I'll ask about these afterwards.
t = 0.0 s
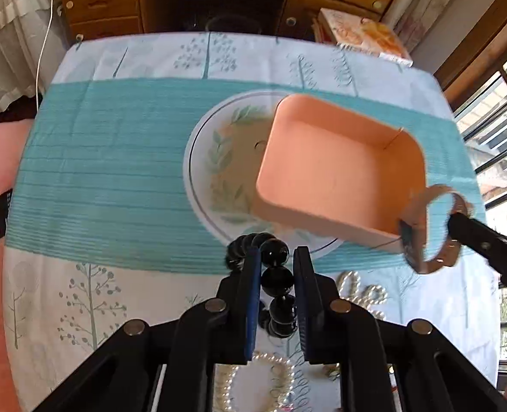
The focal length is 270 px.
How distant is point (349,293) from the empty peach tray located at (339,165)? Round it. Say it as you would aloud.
fourteen centimetres
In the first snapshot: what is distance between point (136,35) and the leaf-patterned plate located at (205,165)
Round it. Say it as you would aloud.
twenty-six centimetres
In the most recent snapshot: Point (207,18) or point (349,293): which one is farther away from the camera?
point (207,18)
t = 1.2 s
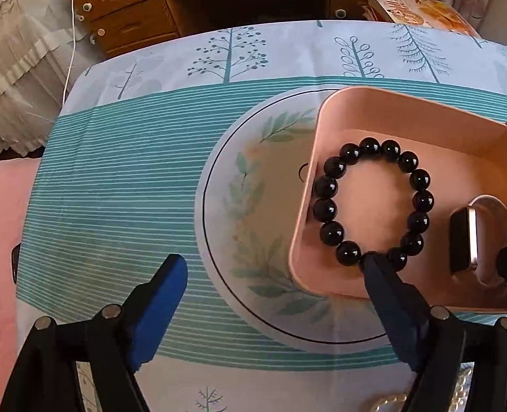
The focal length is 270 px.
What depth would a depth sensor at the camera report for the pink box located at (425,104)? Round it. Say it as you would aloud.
fourteen centimetres
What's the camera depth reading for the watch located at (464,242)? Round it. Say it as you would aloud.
thirteen centimetres
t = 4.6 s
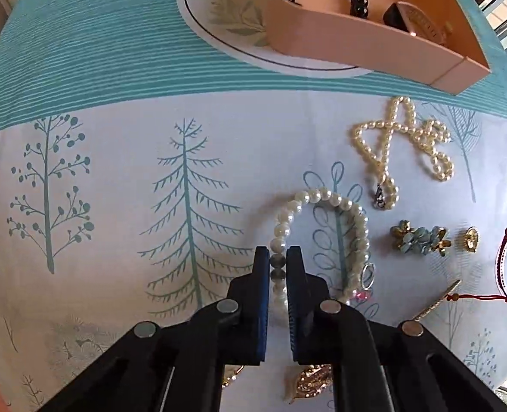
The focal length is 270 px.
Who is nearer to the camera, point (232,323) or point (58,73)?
point (232,323)
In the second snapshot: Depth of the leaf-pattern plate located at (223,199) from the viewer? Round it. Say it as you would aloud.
nineteen centimetres
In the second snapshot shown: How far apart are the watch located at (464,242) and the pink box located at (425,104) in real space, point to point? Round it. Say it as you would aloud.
nine centimetres
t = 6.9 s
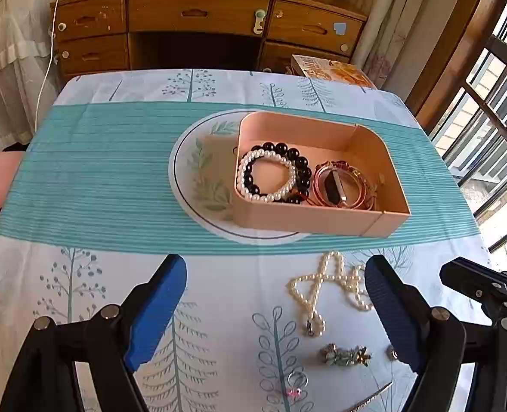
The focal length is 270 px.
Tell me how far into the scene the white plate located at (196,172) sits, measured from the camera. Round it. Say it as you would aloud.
twenty-nine centimetres
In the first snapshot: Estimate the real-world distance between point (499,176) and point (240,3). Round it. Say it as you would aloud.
one hundred eighty-eight centimetres
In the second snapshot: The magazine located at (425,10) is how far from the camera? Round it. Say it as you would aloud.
thirty-eight centimetres
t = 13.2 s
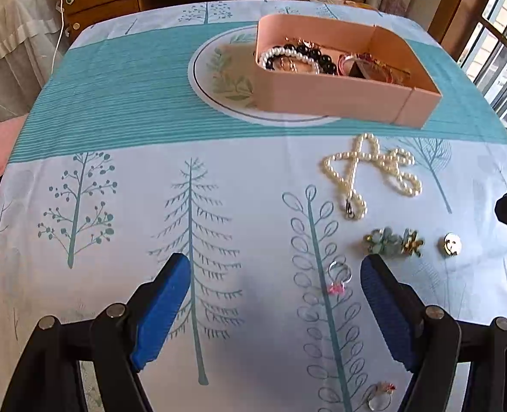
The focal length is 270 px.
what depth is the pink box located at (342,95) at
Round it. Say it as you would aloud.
twenty centimetres
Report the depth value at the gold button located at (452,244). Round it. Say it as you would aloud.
seventeen centimetres
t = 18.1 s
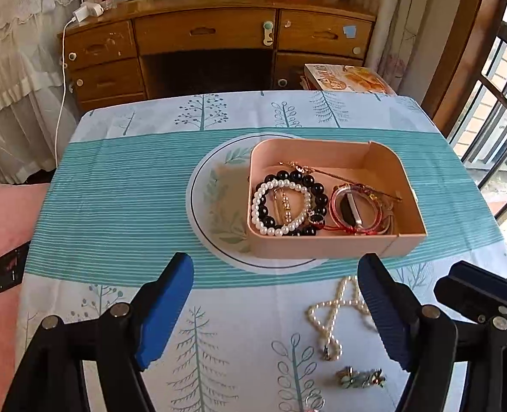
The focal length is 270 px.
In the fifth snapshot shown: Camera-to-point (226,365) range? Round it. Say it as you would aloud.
fourteen centimetres
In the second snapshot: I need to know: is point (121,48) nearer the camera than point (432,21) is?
nope
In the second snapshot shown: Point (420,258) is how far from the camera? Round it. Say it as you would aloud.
fourteen centimetres
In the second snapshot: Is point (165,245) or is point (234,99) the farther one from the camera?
point (234,99)
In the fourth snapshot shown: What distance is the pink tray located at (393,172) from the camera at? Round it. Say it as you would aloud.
twenty-seven centimetres
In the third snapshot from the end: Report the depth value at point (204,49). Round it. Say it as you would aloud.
eighty-eight centimetres
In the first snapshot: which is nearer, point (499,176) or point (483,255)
point (483,255)
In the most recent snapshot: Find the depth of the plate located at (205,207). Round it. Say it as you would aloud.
thirty centimetres
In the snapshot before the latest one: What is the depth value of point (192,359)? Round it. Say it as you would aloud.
fourteen centimetres
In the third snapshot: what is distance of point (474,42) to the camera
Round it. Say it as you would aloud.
thirteen centimetres
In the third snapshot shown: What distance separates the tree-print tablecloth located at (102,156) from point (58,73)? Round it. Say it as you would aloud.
nine centimetres
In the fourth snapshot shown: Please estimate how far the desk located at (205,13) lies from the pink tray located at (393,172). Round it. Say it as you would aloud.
eighty centimetres
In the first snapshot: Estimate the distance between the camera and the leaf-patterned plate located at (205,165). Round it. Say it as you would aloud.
twenty-seven centimetres
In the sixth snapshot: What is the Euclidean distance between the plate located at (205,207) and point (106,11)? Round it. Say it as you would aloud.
one hundred two centimetres
